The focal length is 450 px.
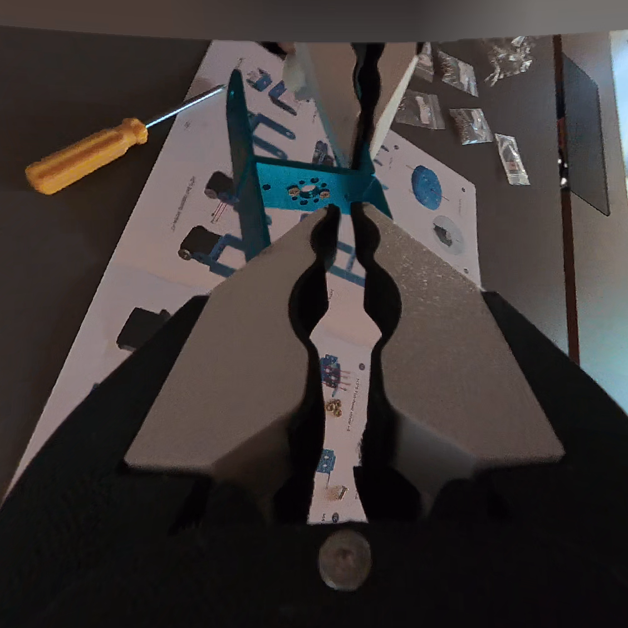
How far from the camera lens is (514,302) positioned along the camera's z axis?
1.441ft

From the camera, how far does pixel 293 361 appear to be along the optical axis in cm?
8.3

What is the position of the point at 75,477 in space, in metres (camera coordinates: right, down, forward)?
(-0.032, 0.022, 0.070)

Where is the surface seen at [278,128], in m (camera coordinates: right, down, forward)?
(-0.026, -0.145, 0.331)

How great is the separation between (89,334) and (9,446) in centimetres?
5.9

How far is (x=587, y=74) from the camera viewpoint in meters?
0.634

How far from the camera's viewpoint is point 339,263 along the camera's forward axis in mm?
335

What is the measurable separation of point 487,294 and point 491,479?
0.135ft

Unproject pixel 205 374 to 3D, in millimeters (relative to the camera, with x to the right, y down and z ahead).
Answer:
(-18, 9, 82)

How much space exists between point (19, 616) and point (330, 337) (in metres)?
0.272

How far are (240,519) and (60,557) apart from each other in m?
0.021

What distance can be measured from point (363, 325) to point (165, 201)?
16.3 cm

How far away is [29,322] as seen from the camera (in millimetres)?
242

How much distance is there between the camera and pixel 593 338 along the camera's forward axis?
1.648ft

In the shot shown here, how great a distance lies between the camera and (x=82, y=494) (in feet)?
0.222

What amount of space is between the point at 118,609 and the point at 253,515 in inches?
0.64

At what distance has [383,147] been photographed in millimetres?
386

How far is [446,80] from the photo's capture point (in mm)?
447
